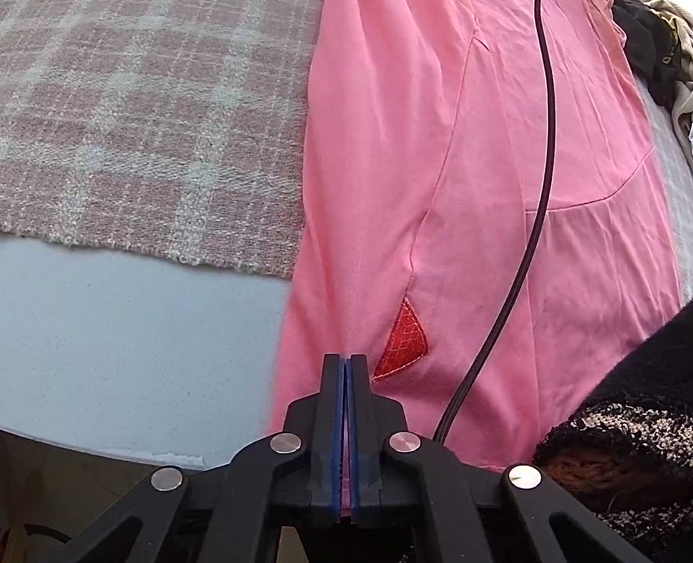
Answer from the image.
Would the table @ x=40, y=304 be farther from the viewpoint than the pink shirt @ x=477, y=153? No
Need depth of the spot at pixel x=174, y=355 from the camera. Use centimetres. About 12.4 cm
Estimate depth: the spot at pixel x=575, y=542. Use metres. About 0.048 m
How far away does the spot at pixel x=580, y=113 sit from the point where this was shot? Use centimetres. About 23.7 cm
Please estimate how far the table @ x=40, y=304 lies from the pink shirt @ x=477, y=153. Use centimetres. About 20.4 cm
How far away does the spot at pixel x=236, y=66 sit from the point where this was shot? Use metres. About 0.149 m
